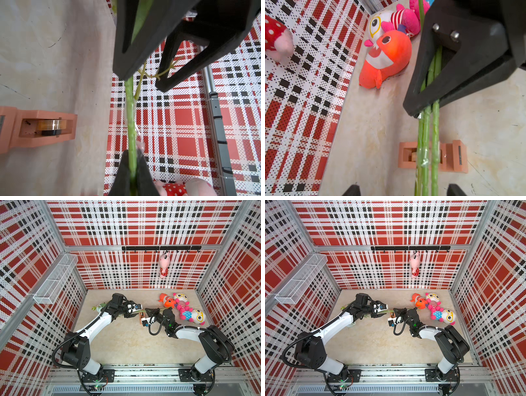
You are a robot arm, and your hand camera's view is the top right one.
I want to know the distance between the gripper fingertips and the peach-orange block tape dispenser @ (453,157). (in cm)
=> The fingertips are 14.3 centimetres from the peach-orange block tape dispenser @ (453,157).
